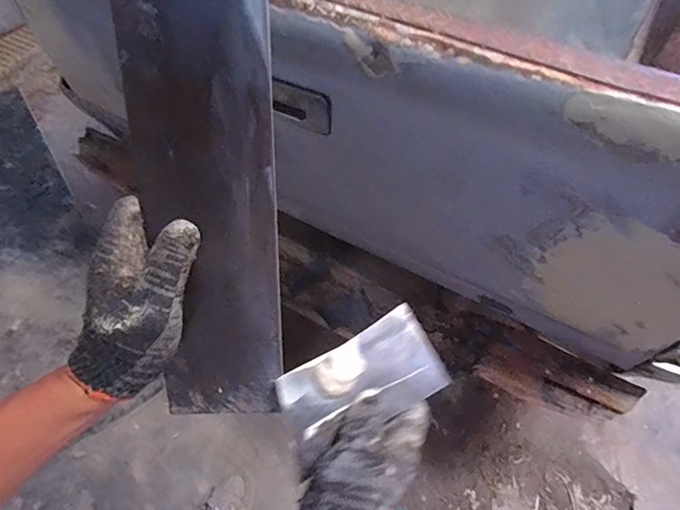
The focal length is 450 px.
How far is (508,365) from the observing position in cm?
90.8

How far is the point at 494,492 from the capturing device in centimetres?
135.1

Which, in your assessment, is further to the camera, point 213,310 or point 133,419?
point 133,419

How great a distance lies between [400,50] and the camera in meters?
0.523

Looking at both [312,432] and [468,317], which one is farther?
[468,317]

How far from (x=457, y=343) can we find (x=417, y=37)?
2.238 ft

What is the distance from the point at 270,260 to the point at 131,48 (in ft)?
0.501

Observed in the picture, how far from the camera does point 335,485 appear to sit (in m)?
0.289

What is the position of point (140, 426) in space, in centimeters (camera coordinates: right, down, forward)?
(-57.7, 49.8, 131.8)

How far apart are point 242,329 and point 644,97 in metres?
0.435

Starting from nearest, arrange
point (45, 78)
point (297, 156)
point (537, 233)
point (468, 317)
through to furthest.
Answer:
point (537, 233), point (297, 156), point (468, 317), point (45, 78)

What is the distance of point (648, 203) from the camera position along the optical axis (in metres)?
0.507

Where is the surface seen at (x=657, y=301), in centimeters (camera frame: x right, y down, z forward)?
(43.2, 6.4, 61.8)

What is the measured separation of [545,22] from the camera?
122.8 cm

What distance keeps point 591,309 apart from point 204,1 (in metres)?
0.690

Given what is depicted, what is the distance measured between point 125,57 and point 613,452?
1602 mm

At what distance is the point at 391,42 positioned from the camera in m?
0.523

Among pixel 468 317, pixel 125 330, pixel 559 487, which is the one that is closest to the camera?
pixel 125 330

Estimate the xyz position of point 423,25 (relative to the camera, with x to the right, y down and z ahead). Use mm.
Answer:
(95, -262, 518)

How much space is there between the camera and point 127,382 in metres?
0.295

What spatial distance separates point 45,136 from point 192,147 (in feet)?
6.893

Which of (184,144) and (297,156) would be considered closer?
(184,144)

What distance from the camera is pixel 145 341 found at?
0.930 ft
